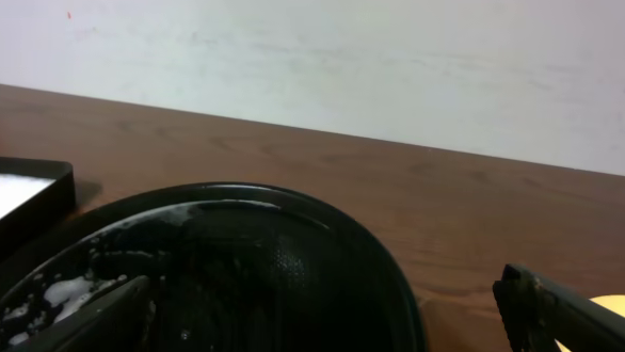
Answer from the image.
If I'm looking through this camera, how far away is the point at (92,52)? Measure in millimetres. around 690 millimetres
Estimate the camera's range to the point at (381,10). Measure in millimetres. around 513 millimetres
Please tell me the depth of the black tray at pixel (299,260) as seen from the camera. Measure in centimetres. around 33.6 centimetres
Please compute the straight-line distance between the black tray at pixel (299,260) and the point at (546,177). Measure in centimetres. around 41.4 centimetres
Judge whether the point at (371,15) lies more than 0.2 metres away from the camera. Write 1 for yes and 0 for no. 1
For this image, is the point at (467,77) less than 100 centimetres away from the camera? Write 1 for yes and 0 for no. 1
